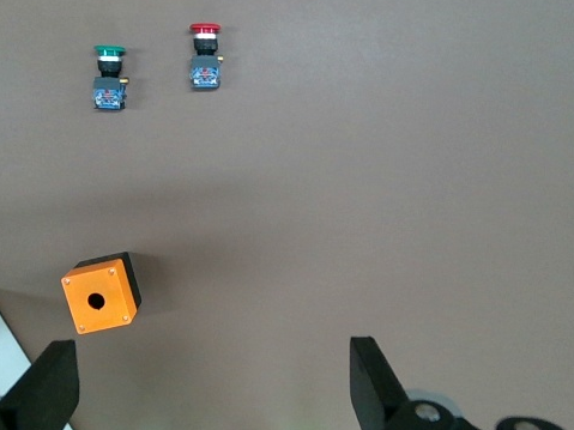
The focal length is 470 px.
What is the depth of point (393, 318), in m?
0.650
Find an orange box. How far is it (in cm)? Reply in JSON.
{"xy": [102, 292], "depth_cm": 58.2}
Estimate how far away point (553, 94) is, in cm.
59.6
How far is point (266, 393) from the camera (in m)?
0.672
